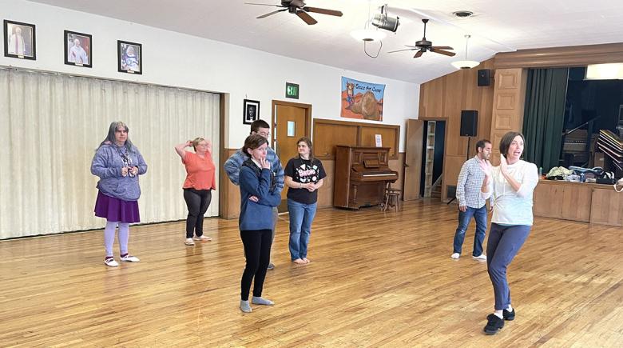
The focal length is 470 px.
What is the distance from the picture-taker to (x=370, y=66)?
31.2 feet

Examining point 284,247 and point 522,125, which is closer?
point 284,247

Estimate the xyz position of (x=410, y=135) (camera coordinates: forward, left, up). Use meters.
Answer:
(11.10, -2.31, 0.90)

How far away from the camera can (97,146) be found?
624cm

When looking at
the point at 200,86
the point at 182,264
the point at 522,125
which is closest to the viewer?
the point at 182,264

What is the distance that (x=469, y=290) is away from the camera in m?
4.29

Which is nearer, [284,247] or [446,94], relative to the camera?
[284,247]

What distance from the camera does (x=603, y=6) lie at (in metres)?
6.41

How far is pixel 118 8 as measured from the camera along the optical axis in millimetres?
5758

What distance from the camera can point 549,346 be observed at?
10.1ft

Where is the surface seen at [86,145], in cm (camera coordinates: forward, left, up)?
(615, 292, 37)

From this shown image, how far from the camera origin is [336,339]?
3.11 meters

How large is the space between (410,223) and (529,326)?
4.49 meters

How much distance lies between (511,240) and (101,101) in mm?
5337

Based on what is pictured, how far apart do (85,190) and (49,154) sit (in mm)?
636

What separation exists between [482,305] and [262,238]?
1.92 m

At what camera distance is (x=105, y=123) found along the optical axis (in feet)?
20.7

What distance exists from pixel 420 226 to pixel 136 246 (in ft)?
14.2

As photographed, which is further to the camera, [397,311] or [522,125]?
[522,125]

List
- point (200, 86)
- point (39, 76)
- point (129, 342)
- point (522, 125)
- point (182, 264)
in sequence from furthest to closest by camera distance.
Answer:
1. point (522, 125)
2. point (200, 86)
3. point (39, 76)
4. point (182, 264)
5. point (129, 342)

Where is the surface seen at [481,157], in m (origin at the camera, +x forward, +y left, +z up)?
(4.99, -1.79, 0.18)

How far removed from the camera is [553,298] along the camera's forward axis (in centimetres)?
411

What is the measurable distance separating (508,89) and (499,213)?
24.0 feet
